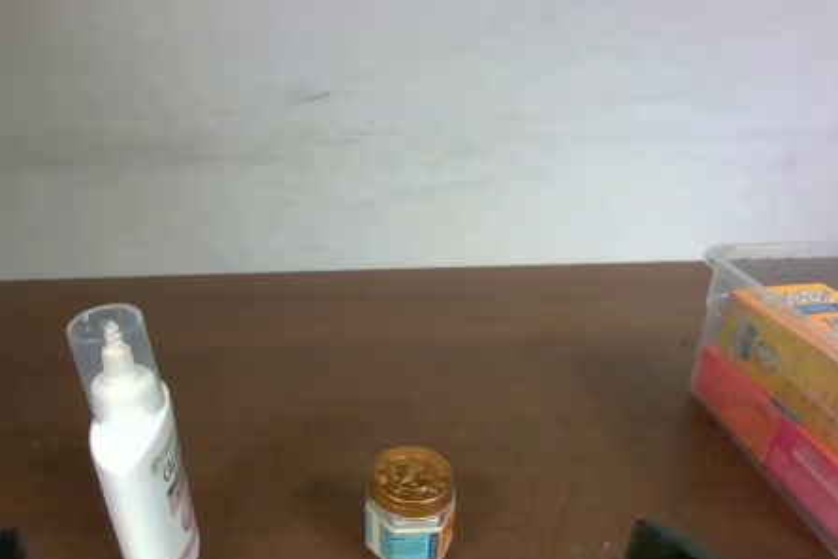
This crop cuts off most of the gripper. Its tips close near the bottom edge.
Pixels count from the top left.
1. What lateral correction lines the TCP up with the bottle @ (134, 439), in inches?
3.0 left
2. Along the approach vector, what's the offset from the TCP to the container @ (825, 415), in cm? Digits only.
18.7
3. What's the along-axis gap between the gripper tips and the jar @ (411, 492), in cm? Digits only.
15.1
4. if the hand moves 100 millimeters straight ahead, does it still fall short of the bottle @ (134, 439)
Yep.
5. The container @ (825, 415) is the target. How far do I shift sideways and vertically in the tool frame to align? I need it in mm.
248 right, 95 down
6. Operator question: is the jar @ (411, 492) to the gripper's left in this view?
Nope.
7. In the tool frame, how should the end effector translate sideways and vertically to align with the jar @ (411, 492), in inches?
1.4 right, 4.5 down
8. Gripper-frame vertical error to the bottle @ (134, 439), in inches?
2.7 down
